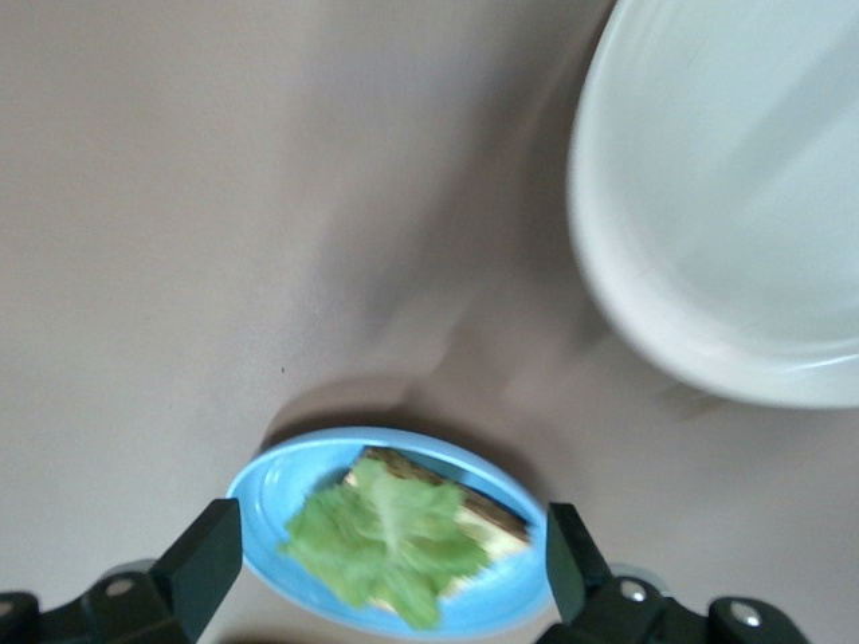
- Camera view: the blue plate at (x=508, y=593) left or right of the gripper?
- That's right.
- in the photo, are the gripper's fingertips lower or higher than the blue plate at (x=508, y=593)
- In the photo, the gripper's fingertips appear higher than the blue plate at (x=508, y=593).
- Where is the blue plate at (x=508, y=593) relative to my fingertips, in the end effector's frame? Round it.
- Measured from the fingertips in gripper coordinates, the blue plate at (x=508, y=593) lies 0.06 m to the right, 0.13 m down and 0.15 m forward.
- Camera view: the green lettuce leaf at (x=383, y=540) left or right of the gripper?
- That's left.
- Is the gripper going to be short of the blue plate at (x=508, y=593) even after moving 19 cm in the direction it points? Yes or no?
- no
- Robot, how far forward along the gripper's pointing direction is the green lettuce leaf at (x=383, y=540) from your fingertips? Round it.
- Close to 0.11 m.
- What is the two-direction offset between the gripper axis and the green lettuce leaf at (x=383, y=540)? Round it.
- Go 0.02 m to the left and 0.07 m down.
